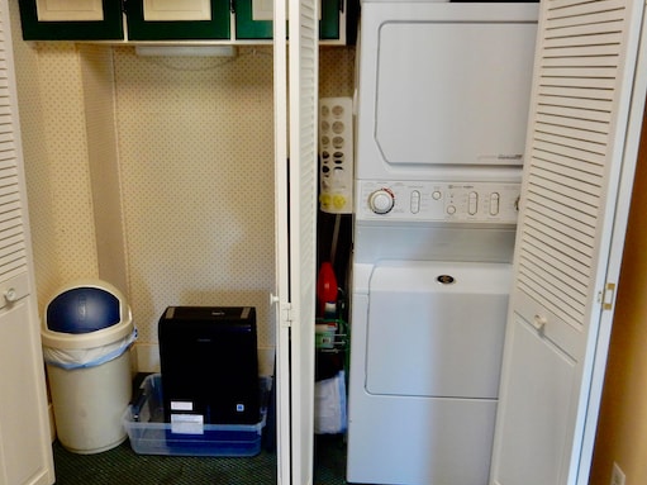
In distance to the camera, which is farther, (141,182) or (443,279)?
(141,182)

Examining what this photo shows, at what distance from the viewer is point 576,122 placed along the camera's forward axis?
166cm

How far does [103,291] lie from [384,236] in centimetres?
120

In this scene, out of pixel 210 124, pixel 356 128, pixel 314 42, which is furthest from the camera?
pixel 210 124

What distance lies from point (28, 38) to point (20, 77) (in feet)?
0.51

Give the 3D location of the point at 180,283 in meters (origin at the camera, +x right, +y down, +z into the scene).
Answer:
(-0.72, 0.20, 3.01)

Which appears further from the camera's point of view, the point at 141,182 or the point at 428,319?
the point at 141,182

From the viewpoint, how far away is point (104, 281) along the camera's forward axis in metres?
2.63

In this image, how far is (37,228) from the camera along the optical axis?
7.97 feet

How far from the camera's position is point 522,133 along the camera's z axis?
2050 millimetres

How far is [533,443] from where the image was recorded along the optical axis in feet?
6.45

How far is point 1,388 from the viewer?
77.8 inches

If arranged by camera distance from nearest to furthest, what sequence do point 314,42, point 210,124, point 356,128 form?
1. point 314,42
2. point 356,128
3. point 210,124

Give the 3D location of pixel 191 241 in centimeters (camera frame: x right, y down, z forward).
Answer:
(-65, -1, 294)

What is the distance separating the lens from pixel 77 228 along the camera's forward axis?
2.59 m

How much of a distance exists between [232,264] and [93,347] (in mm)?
812

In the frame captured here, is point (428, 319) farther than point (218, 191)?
No

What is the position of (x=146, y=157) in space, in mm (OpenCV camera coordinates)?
(-845, -405, 2830)

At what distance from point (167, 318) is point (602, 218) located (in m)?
1.69

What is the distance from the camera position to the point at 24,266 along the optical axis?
204 centimetres

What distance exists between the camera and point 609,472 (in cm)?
199

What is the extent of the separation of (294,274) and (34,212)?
1.28 metres

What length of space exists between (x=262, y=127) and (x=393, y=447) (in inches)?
58.8
